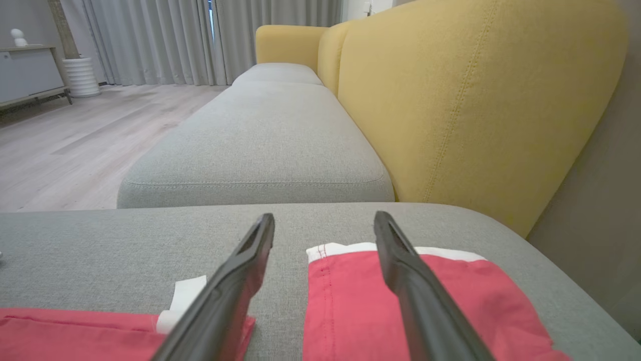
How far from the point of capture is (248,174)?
18.12 inches

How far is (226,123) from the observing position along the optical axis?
0.624 meters

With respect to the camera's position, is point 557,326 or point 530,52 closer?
point 557,326

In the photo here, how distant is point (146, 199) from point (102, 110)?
2342mm

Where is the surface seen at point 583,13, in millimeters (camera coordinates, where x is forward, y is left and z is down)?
(315, -367, -261)

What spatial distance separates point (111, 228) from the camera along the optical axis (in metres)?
0.272

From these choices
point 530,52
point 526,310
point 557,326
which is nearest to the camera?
point 526,310

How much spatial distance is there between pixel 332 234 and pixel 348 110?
2.926 ft

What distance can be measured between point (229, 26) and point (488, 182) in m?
3.445

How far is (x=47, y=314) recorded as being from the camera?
0.532ft

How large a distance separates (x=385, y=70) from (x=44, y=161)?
1.691 metres

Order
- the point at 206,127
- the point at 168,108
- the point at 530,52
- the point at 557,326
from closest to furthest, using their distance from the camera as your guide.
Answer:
the point at 557,326
the point at 530,52
the point at 206,127
the point at 168,108

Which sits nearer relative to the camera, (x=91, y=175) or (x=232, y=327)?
(x=232, y=327)

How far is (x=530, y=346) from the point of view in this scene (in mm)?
150

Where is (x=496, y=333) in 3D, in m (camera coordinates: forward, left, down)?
(0.156, -0.114, 0.087)

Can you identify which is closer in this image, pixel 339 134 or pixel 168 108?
pixel 339 134

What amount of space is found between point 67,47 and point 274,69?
2238 mm

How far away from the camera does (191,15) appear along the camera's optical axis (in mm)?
2756

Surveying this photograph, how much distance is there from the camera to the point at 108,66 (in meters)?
2.918

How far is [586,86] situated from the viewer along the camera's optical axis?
354 mm

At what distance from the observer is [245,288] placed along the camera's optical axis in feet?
0.254

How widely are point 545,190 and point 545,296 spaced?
338mm

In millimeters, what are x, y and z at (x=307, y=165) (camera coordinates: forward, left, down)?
(486, 27, -69)
